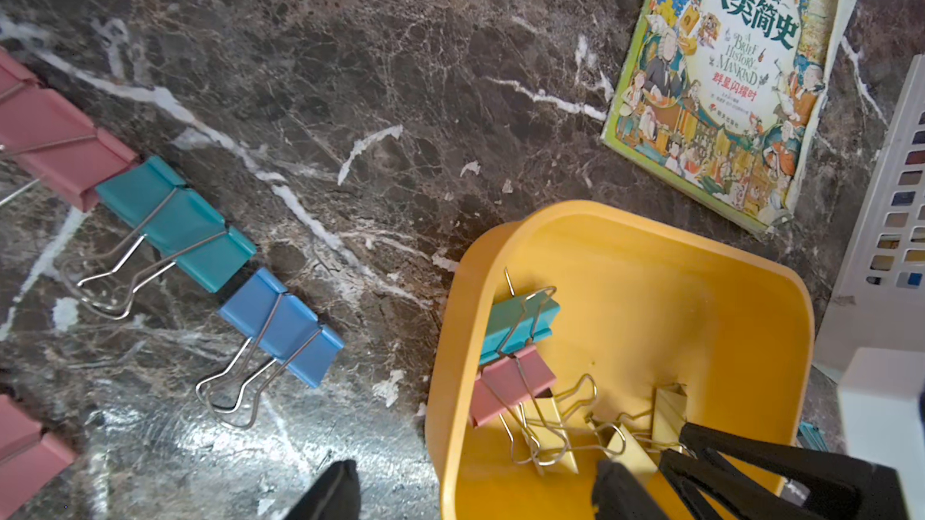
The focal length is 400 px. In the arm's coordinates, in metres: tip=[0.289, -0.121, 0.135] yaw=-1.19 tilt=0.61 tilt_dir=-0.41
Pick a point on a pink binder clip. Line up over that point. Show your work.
Pink binder clip: pixel (39, 133)
Spot straight below the gripper: (371, 351)
Offset right in the picture ≈ -0.115 m
Offset up in the picture ≈ 0.090 m
Picture right, in the arm's axes = (cos(yaw), sin(yaw)) = (cos(-1.19), sin(-1.19)) = (0.372, -0.928)
Picture up, in the arm's axes = (-sin(yaw), cos(yaw)) = (0.928, 0.372)
Move = offset right × picture right + offset up × picture up = -0.115 × (0.372, -0.928) + 0.090 × (0.928, 0.372) = (0.041, 0.140) m
Goal = tip + move = (0.289, -0.121) + (0.041, 0.140) = (0.330, 0.019) m
Length of the move = √(0.041² + 0.140²) = 0.146 m
Lined up before moving (within 0.02 m)? 0.146 ≥ 0.02, so no
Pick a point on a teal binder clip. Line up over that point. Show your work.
Teal binder clip: pixel (173, 219)
Spot straight below the gripper: (371, 351)
Offset right in the picture ≈ -0.078 m
Offset up in the picture ≈ 0.063 m
Picture right, in the arm's axes = (cos(yaw), sin(yaw)) = (cos(-1.19), sin(-1.19)) = (0.372, -0.928)
Picture up, in the arm's axes = (-sin(yaw), cos(yaw)) = (0.928, 0.372)
Move = offset right × picture right + offset up × picture up = -0.078 × (0.372, -0.928) + 0.063 × (0.928, 0.372) = (0.029, 0.096) m
Goal = tip + move = (0.289, -0.121) + (0.029, 0.096) = (0.318, -0.025) m
Length of the move = √(0.029² + 0.096²) = 0.100 m
Lined up before moving (within 0.02 m)? 0.100 ≥ 0.02, so no
